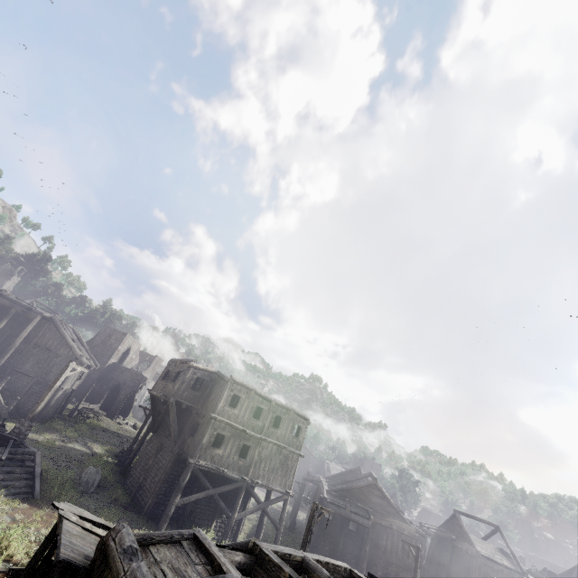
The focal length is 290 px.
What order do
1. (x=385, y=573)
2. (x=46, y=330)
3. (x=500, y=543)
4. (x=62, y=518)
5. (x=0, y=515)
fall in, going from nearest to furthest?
(x=62, y=518)
(x=0, y=515)
(x=385, y=573)
(x=46, y=330)
(x=500, y=543)

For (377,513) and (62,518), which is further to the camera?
(377,513)

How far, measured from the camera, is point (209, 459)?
758 inches

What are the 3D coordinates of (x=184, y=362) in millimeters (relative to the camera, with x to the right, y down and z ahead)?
(-8211, 5794, 22750)

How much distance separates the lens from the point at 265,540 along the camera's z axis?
1007 inches

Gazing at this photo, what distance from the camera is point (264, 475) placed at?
71.3ft

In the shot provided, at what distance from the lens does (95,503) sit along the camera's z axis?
16.8 m

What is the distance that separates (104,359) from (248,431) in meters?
33.2

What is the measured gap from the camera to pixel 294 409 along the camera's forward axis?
24.7 m

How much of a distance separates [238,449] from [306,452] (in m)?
40.9

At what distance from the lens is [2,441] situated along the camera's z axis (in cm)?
1477

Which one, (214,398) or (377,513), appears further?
(377,513)

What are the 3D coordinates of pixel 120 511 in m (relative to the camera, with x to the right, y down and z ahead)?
(-10.14, 13.40, 17.39)

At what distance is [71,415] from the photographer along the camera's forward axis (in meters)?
33.2

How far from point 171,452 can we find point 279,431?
810cm

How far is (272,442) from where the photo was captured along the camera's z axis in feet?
74.2

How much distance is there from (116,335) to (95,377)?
256 inches

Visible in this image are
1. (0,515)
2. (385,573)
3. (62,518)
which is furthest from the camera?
(385,573)

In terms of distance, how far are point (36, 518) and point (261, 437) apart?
42.6ft

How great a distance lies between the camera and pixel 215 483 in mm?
21391

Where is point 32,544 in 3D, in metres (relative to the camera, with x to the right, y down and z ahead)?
(-9.97, 9.93, 11.25)

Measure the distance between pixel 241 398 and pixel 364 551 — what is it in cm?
1815

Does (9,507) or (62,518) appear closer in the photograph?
(62,518)
